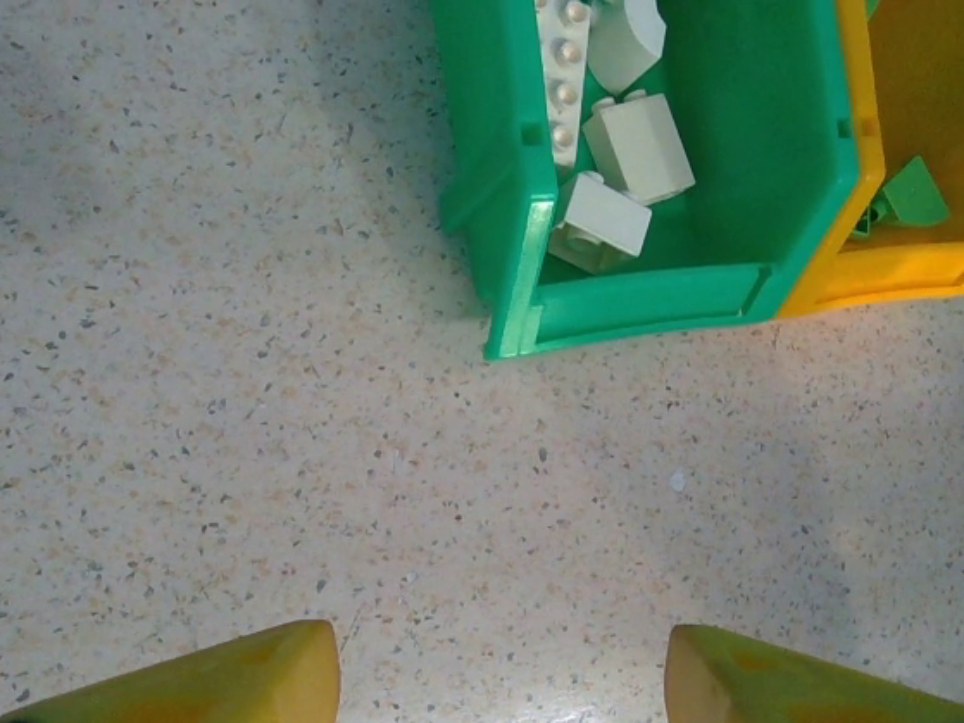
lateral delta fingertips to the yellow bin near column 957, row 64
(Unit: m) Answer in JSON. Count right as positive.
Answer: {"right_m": 0.191}
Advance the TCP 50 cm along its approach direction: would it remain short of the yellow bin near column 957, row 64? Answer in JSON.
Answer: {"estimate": false}
